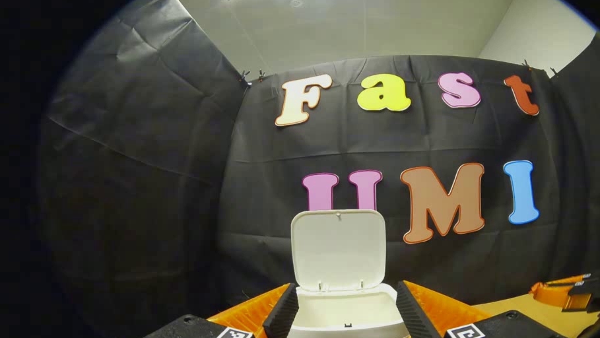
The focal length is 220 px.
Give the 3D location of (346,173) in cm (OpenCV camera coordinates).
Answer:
(16.9, 1.7, 75.4)

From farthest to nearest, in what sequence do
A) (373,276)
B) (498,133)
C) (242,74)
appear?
(242,74) > (498,133) > (373,276)

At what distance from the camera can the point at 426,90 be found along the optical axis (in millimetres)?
714

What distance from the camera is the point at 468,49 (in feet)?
4.15

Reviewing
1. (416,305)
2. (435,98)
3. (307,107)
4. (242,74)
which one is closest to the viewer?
(416,305)

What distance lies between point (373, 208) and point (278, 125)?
1.947 feet

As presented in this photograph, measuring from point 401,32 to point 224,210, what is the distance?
221.5 cm

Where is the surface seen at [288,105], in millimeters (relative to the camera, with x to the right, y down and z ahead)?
(-69, -346, 978)

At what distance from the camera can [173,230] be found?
1.907ft

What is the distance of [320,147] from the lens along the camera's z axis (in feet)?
2.72

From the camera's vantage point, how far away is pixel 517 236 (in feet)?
1.34

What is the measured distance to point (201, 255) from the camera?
2.290ft

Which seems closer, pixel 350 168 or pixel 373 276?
pixel 373 276

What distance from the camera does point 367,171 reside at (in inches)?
28.26

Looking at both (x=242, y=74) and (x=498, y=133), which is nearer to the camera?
(x=498, y=133)

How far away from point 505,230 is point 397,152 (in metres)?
0.56

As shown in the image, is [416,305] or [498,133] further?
[498,133]

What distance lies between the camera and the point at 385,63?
0.85 m

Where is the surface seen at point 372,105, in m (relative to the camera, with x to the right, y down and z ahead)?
(0.290, -0.306, 0.801)

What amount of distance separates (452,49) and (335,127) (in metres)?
1.90

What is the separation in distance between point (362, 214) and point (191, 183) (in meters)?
0.63

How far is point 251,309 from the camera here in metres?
0.10

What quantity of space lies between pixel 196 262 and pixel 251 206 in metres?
0.36
